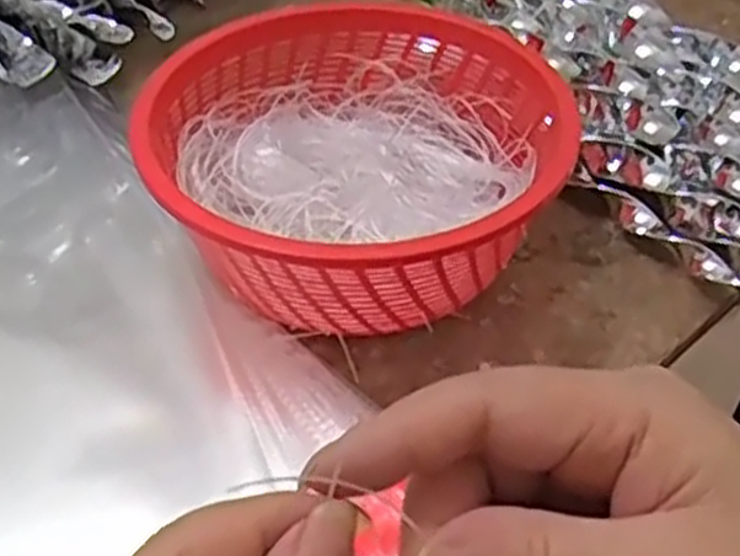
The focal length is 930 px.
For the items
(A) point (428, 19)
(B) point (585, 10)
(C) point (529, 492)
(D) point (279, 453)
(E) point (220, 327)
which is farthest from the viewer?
(B) point (585, 10)

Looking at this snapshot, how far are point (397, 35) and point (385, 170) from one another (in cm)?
7.5

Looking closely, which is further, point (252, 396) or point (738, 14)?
point (738, 14)

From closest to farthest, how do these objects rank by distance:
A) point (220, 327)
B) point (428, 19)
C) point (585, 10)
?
point (220, 327), point (428, 19), point (585, 10)

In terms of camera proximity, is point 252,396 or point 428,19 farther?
point 428,19

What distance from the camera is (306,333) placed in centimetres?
39.2

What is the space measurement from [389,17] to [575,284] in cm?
15.6

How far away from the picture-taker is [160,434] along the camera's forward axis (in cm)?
35.2

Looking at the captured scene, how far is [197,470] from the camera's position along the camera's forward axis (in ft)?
1.122

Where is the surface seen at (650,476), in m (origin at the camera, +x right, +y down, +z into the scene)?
(0.061, 0.043, 0.201)

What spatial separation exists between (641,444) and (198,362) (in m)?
0.215

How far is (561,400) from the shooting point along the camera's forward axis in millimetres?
205

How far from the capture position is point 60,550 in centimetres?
32.2

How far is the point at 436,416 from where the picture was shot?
0.205m

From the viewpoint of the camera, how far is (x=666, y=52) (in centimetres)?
48.0

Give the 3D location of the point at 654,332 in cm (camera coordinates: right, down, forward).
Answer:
(12.4, 2.4, 40.5)

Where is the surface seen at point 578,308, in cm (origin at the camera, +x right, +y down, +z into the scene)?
(9.3, 1.3, 41.5)

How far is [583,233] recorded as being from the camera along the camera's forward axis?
1.478 feet

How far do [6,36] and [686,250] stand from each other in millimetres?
381

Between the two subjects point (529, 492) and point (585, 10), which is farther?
point (585, 10)

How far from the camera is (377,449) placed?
20.4cm

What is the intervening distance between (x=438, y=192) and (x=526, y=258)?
53mm
